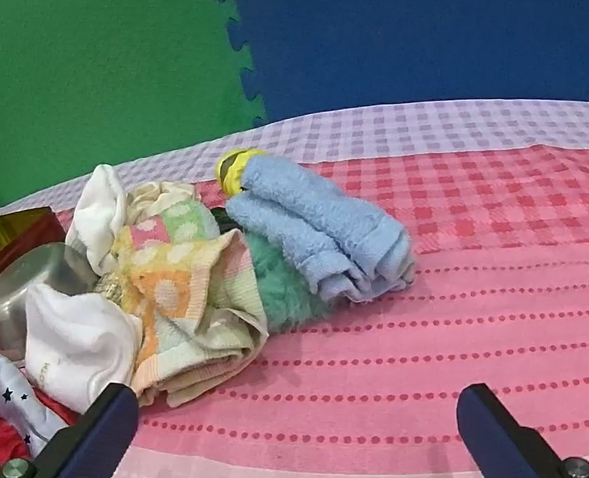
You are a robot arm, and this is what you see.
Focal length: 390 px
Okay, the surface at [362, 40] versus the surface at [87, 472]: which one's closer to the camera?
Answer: The surface at [87, 472].
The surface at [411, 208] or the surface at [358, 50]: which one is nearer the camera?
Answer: The surface at [411, 208].
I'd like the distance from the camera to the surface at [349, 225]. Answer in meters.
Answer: 0.184 m.
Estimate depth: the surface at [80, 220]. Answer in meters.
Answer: 0.286 m.
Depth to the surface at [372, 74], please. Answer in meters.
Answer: 0.439 m.
